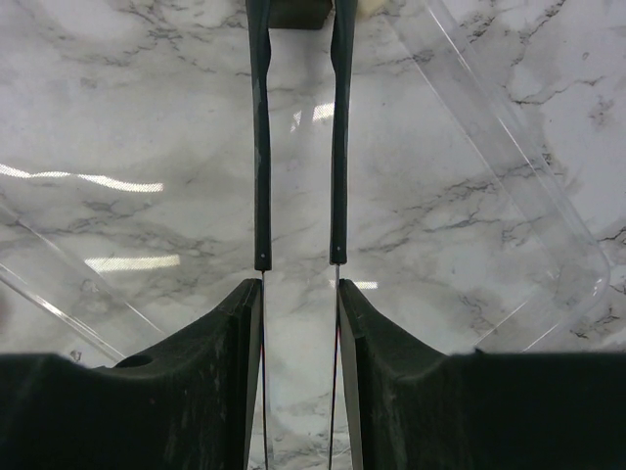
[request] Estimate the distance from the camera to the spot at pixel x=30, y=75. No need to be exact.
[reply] About 179 mm
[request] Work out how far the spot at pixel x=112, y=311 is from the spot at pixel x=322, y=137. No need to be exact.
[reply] About 153 mm
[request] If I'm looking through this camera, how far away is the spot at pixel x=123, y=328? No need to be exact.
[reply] About 221 mm
